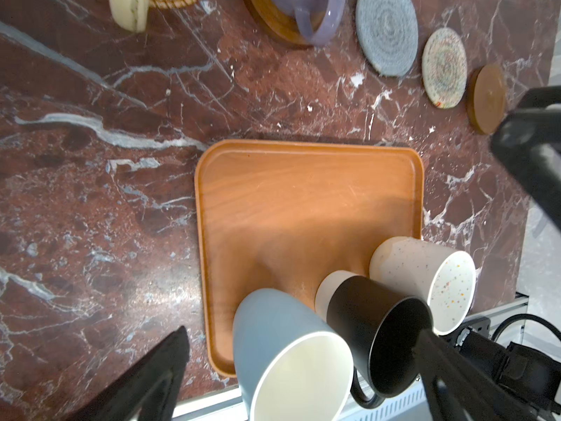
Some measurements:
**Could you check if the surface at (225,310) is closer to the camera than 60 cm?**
Yes

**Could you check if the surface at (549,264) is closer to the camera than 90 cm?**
Yes

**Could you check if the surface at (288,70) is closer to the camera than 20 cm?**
No

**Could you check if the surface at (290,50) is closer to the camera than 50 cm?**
Yes

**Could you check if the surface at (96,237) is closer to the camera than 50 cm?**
Yes

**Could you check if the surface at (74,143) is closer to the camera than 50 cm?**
Yes

